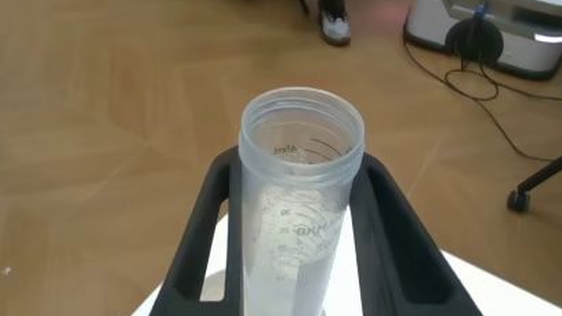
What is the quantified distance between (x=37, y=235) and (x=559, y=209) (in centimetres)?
146.4

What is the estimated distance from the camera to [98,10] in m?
2.08

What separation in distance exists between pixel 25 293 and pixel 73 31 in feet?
4.25

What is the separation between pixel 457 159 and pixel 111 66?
1.33m

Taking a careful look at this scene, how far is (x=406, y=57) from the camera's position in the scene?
1.79 meters

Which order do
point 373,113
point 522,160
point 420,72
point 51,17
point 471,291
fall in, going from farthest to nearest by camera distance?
point 51,17 > point 420,72 > point 373,113 > point 522,160 > point 471,291

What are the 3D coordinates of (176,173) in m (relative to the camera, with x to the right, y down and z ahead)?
(-0.326, 0.048, 1.365)

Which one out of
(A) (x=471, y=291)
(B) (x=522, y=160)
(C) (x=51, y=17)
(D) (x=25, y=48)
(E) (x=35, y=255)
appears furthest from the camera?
(C) (x=51, y=17)

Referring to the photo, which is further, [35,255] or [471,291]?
[35,255]

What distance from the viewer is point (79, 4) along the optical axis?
2128mm

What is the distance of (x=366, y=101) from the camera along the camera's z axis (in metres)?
1.60

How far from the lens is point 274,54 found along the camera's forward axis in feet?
5.94

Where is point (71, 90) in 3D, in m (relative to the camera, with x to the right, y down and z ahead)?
(-0.797, -0.256, 1.658)

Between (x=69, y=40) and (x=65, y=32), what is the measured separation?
79mm

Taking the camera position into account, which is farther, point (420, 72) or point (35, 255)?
point (420, 72)

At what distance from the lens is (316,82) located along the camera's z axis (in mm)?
1683

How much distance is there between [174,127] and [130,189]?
0.956 feet

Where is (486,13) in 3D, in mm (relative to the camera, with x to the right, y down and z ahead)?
(719, -507, 1631)

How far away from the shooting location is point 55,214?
1.25 meters

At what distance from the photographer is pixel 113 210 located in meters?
1.26

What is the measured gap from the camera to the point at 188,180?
1345mm

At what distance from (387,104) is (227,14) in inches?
34.80

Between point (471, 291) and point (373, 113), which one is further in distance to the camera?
point (373, 113)
